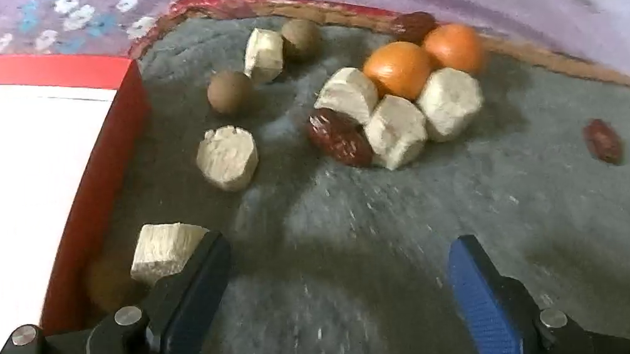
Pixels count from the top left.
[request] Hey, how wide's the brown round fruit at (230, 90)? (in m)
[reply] 0.020 metres
